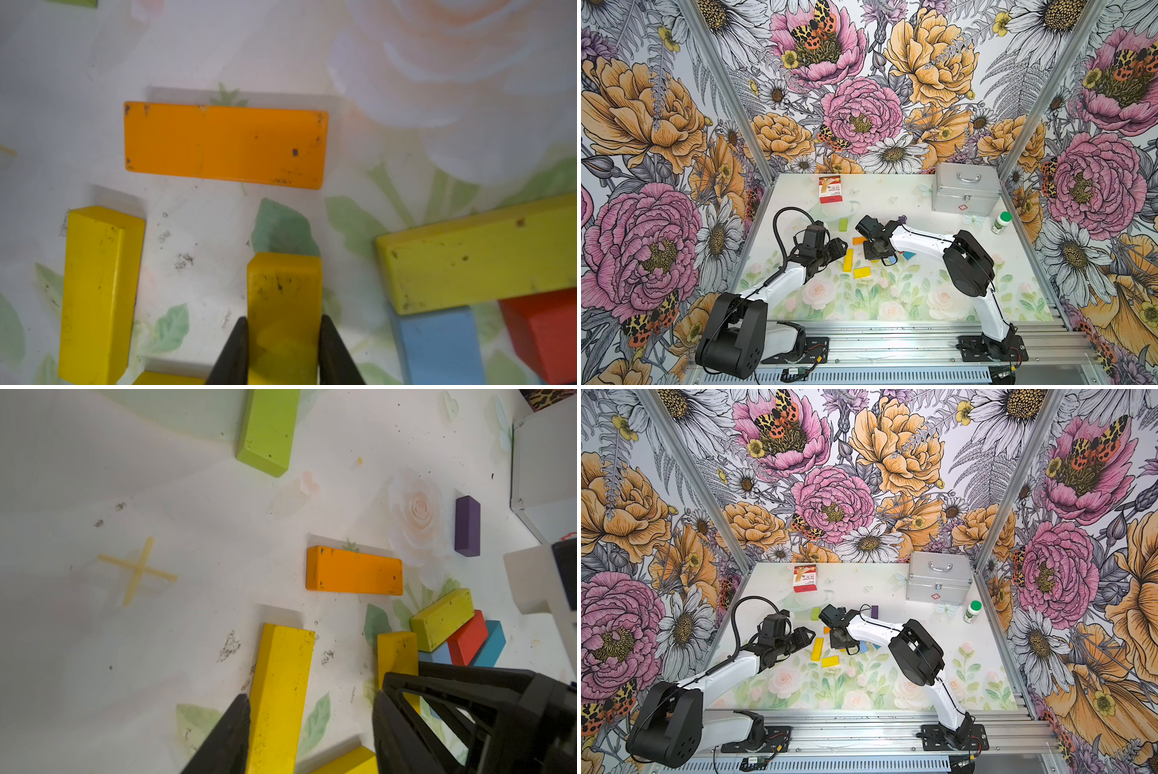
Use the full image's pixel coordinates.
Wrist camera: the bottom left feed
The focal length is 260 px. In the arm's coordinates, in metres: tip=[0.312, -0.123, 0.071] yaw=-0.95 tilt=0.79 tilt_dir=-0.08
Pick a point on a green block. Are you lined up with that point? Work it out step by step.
Green block: pixel (269, 418)
Where the gripper would land, going straight down: (254, 667)
Gap right in the picture: about 0.004 m
Gap up in the picture: about 0.140 m
Picture right, in the arm's axes = (cos(yaw), sin(yaw)) = (cos(-0.95), sin(-0.95)) = (0.582, -0.813)
Picture up, in the arm's axes = (-sin(yaw), cos(yaw)) = (0.813, 0.582)
Move = gap right * picture right + gap up * picture up = 0.004 * (0.582, -0.813) + 0.140 * (0.813, 0.582) = (0.116, 0.078) m
Target = tip + move = (0.312, -0.123) + (0.116, 0.078) = (0.428, -0.045) m
Distance to move = sqrt(0.116^2 + 0.078^2) = 0.140 m
Lined up (within 0.02 m)? 0.140 >= 0.02, so no
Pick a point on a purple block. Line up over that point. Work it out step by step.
Purple block: pixel (467, 525)
Where the gripper would land, going straight down: (254, 667)
Gap right in the picture: about 0.244 m
Gap up in the picture: about 0.109 m
Picture right, in the arm's axes = (cos(yaw), sin(yaw)) = (cos(-0.95), sin(-0.95)) = (0.582, -0.813)
Picture up, in the arm's axes = (-sin(yaw), cos(yaw)) = (0.813, 0.582)
Move = gap right * picture right + gap up * picture up = 0.244 * (0.582, -0.813) + 0.109 * (0.813, 0.582) = (0.231, -0.135) m
Target = tip + move = (0.312, -0.123) + (0.231, -0.135) = (0.543, -0.258) m
Distance to move = sqrt(0.231^2 + (-0.135)^2) = 0.268 m
Lined up to begin with (within 0.02 m)? 0.268 >= 0.02, so no
